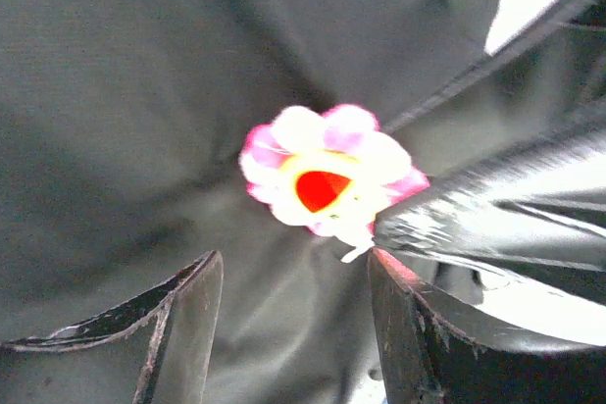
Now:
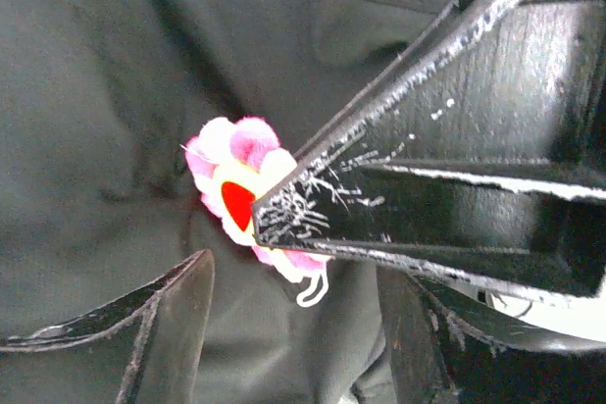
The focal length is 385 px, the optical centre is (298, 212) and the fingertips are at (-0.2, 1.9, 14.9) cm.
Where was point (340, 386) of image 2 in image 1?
[366, 367]
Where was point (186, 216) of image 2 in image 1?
[229, 206]
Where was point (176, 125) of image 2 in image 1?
[223, 112]
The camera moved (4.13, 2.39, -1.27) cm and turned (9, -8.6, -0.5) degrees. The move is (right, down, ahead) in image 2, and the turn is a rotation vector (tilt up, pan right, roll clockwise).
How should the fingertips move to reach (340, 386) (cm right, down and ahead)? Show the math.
Match in image 1: (366, 367)
Lens distortion: small
Without the rotation = (366, 367) rotated by (-9, 8.6, 0.5) degrees = (434, 452)
Parallax in x = 434 - 340 = 94 px
Pixels from centre = 434 - 298 = 136 px
Depth = (focal length * move right - pixels from centre * move ahead) / parallax = (385 * 4.13 - 136 * (-1.27)) / 94 = (1590.05 - (-172.72)) / 94 = 1762.77 / 94 = 18.8 cm
Right of the camera = (x - centre x) * depth / focal length = (340 - 298) * 18.8 / 385 = 2.1 cm
Down from the camera = (y - centre y) * depth / focal length = (386 - 212) * 18.8 / 385 = 8.5 cm
From the fingertips = (right, down, depth) - fingertips = (2.1, 8.5, 18.8) - (-0.2, 1.9, 14.9) = (2.3, 6.6, 3.9) cm
Between the fingers? no
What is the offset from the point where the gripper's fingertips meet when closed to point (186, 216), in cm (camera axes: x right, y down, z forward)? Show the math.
Match in image 1: (229, 206)
Lens distortion: small
Without the rotation = (229, 206) rotated by (-9, 8.6, 0.5) degrees = (287, 266)
Parallax in x = 287 - 186 = 101 px
Pixels from centre = 287 - 298 = -11 px
Depth = (focal length * move right - pixels from centre * move ahead) / parallax = (385 * 4.13 - (-11) * (-1.27)) / 101 = (1590.05 - 13.97) / 101 = 1576.08 / 101 = 15.6 cm
Right of the camera = (x - centre x) * depth / focal length = (186 - 298) * 15.6 / 385 = -4.5 cm
Down from the camera = (y - centre y) * depth / focal length = (216 - 212) * 15.6 / 385 = 0.2 cm
From the fingertips = (right, down, depth) - fingertips = (-4.5, 0.2, 15.6) - (-0.2, 1.9, 14.9) = (-4.3, -1.7, 0.7) cm
Between the fingers? no
